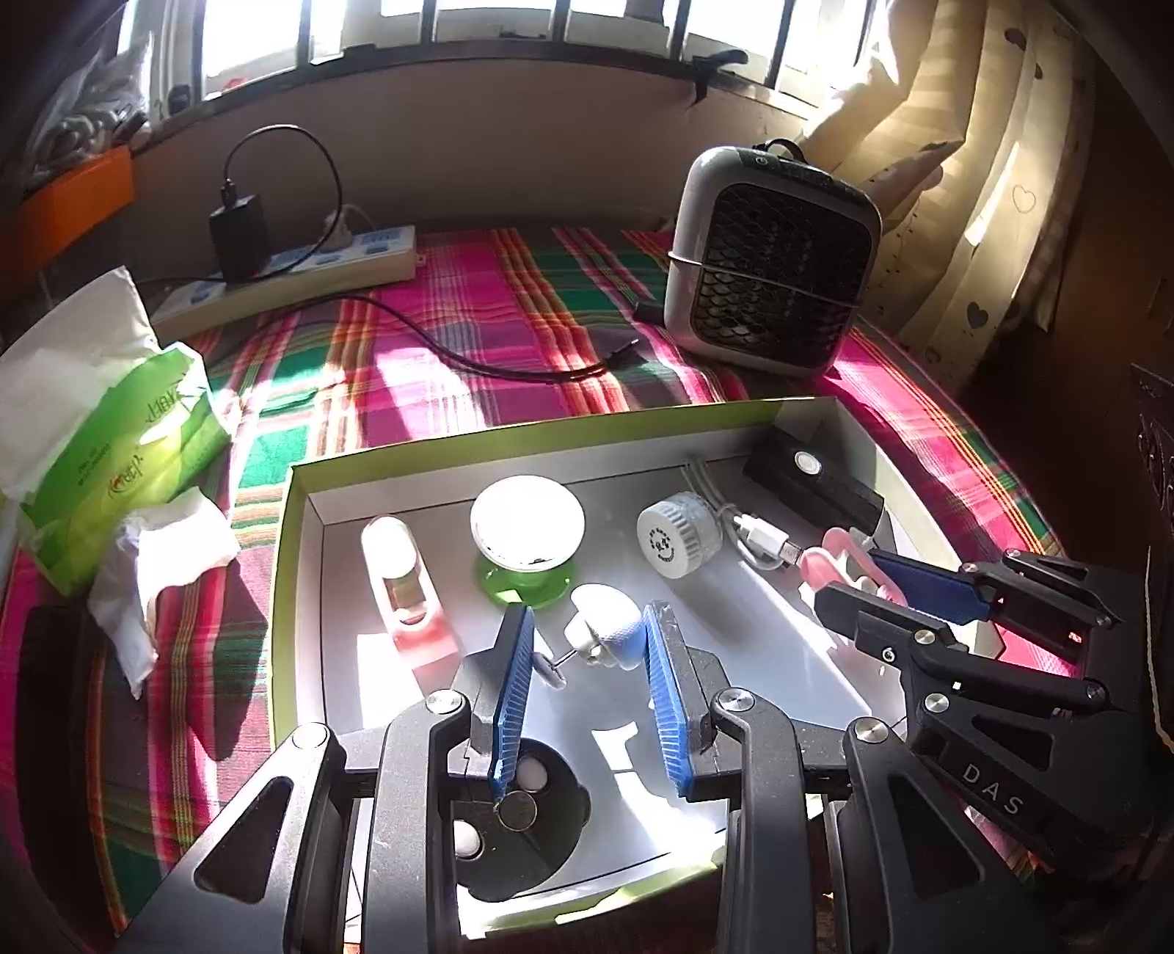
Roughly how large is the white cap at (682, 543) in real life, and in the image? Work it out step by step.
Real span ≈ 2.6 cm
Edge pixels: (661, 500), (695, 569)
Span in pixels = √((695 - 661)² + (569 - 500)²) = 77 px
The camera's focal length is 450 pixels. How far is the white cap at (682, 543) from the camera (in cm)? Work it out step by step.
Distance from the camera = focal length × real span / span in pixels = 450 × 2.6 / 77 = 15.2 cm
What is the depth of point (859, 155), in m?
0.360
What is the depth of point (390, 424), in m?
0.198
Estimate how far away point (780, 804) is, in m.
0.051
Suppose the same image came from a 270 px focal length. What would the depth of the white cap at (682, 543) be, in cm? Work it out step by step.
Distance from the camera = focal length × real span / span in pixels = 270 × 2.6 / 77 = 9.1 cm
